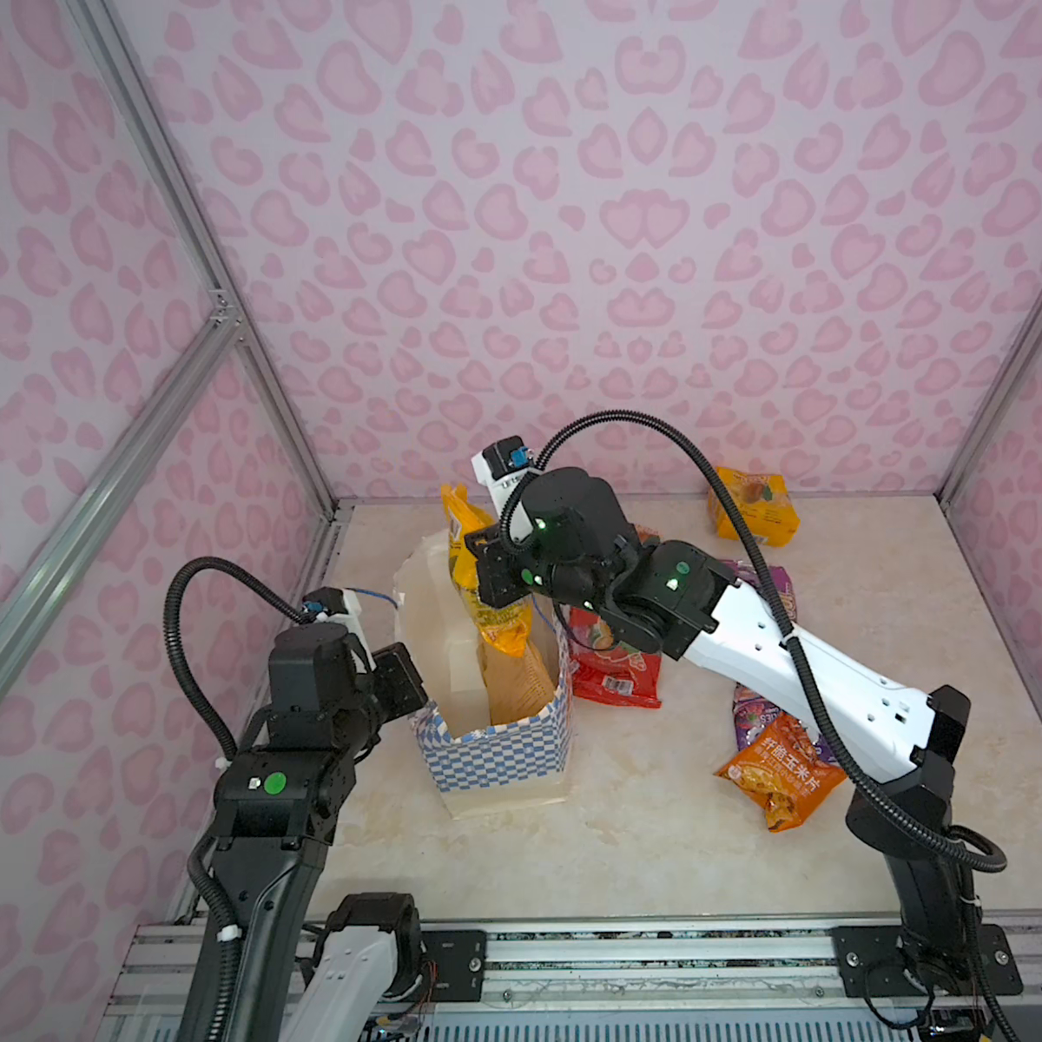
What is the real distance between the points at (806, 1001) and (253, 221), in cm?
118.2
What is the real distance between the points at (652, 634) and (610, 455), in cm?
74.5
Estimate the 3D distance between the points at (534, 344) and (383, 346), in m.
0.235
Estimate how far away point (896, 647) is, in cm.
102.9
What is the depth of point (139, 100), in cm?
73.7
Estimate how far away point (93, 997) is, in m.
0.706
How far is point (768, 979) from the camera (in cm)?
74.5
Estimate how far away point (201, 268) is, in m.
0.875
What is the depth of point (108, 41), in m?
0.695
